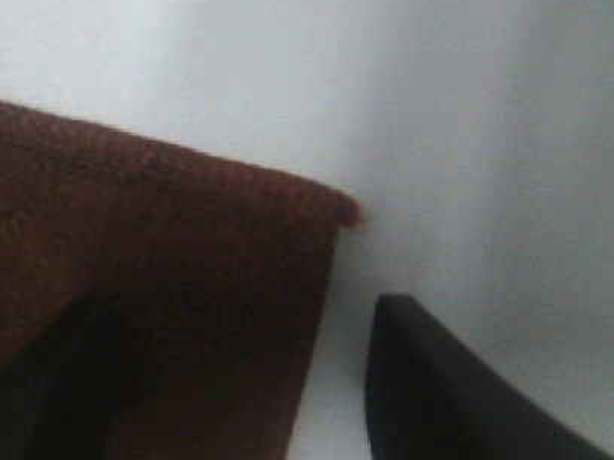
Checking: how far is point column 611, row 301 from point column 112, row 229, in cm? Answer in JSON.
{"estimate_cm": 8.1}
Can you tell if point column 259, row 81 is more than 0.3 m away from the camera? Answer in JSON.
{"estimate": false}
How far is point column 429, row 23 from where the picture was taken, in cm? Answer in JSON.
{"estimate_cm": 11.6}
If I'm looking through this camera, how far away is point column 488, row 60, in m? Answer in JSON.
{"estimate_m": 0.118}
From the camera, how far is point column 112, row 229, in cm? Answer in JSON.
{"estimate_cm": 11.3}
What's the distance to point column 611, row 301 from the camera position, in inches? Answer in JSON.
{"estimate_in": 5.1}
